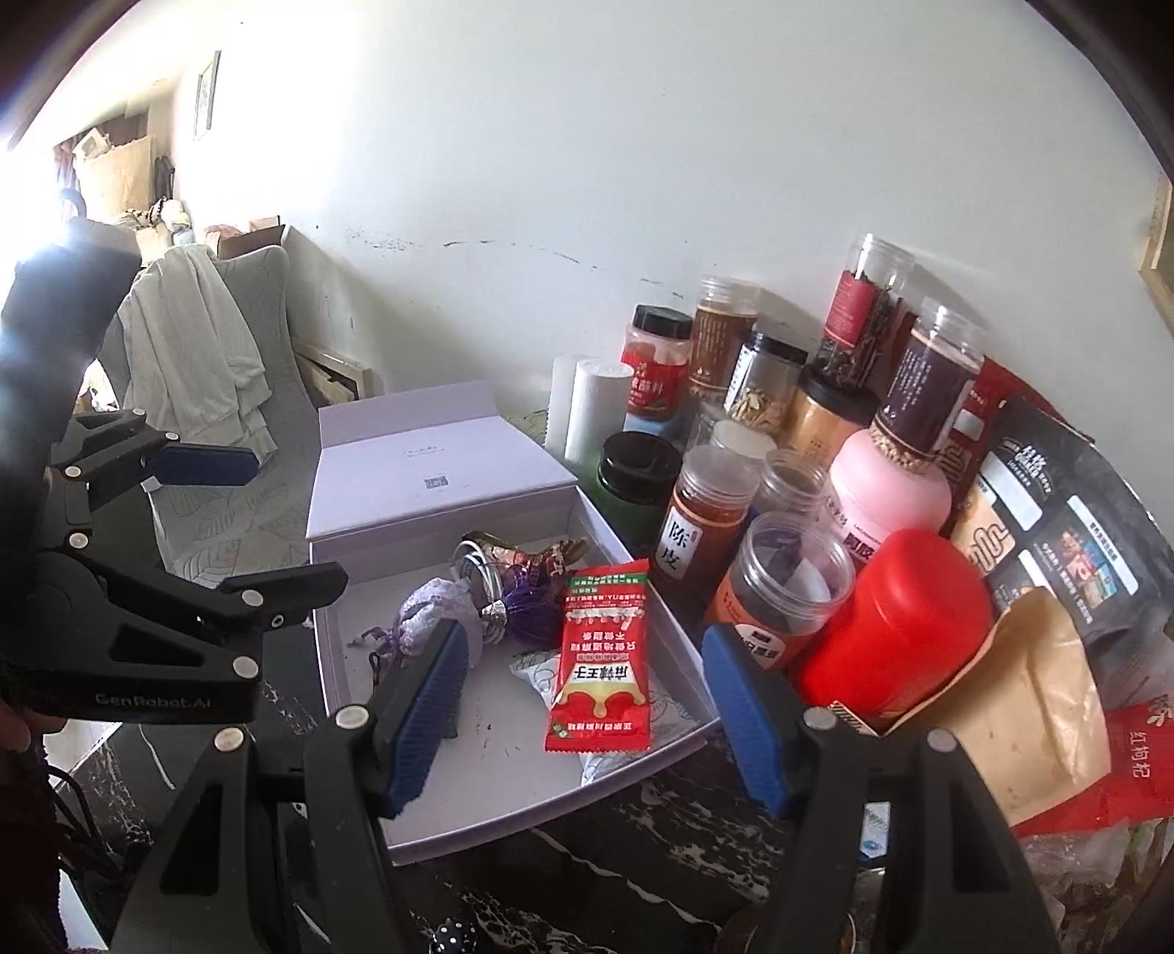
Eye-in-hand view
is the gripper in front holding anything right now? nothing, jaws are open
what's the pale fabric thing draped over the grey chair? It looks like a white or cream towel or piece of clothing.
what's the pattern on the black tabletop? white marble-like veins
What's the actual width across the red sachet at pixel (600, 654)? around 5.8 cm
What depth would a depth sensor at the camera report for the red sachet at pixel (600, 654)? around 27.4 cm
